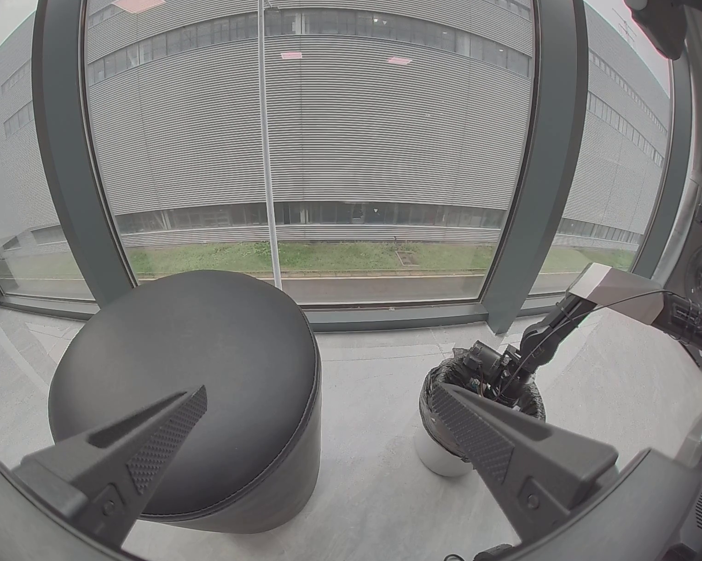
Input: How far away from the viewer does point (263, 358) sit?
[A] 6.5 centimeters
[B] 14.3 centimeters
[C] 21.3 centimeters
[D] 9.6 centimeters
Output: C
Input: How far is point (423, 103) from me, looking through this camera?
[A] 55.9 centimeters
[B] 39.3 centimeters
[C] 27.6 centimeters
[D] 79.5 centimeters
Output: A
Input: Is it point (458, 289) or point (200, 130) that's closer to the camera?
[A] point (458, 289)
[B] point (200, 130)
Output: B
